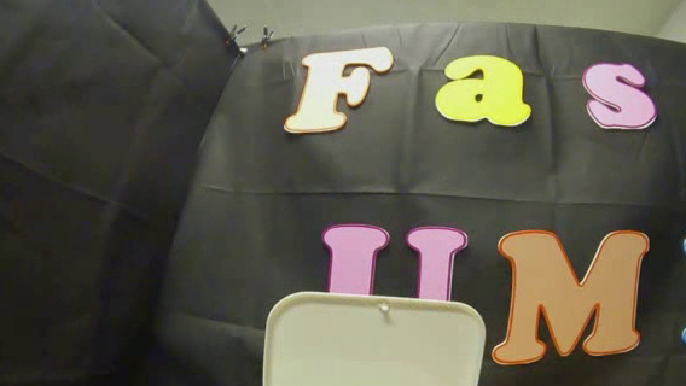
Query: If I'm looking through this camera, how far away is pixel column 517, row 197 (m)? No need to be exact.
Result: About 0.71 m.
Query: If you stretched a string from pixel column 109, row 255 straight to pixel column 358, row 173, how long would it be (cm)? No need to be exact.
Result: About 56 cm.
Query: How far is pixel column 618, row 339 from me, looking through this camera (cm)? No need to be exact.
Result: About 55 cm.
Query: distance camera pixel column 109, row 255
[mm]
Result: About 646 mm.
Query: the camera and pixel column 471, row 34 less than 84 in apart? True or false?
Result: True.
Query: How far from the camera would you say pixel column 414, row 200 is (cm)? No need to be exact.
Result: About 77 cm.
